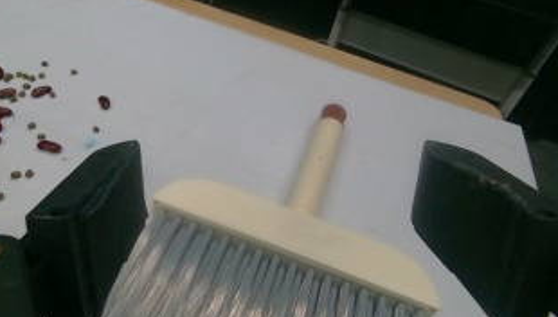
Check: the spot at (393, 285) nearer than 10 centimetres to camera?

no

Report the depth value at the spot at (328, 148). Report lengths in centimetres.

about 30.9 centimetres

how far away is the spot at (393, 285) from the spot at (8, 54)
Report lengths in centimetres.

about 35.6 centimetres

